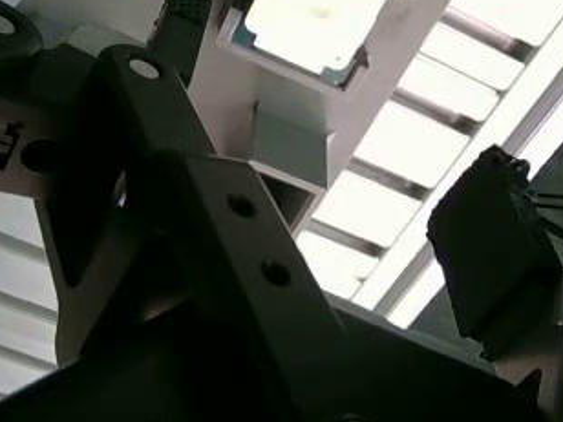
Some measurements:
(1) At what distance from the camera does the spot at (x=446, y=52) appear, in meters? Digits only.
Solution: 0.29
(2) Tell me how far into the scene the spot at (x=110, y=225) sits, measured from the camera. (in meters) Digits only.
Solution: 0.10
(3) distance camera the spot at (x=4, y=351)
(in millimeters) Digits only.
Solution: 414
